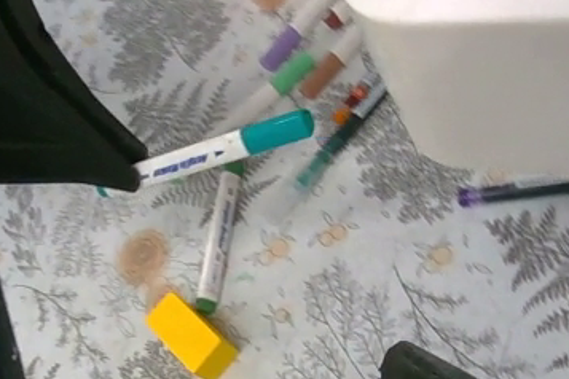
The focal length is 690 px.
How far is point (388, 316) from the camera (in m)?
0.368
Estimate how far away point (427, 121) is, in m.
0.196
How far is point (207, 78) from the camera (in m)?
0.497
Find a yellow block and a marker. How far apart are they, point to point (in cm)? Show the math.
Yellow block: at (185, 332), depth ≈ 39.6 cm
Marker: at (284, 129), depth ≈ 29.2 cm
Offset in the image plane ≈ 10.4 cm
Depth offset = 39.6 − 29.2 = 10.4 cm
Distance = √(offset in the image plane² + depth offset²) = √(10.4² + 10.4²) = 14.7 cm
